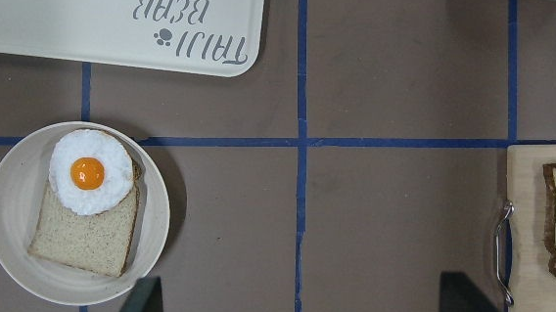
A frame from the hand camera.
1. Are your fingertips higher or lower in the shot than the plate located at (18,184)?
lower
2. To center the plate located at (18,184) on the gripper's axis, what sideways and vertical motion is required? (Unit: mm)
left by 287 mm and down by 52 mm
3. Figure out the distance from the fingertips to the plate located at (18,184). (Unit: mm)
448 mm
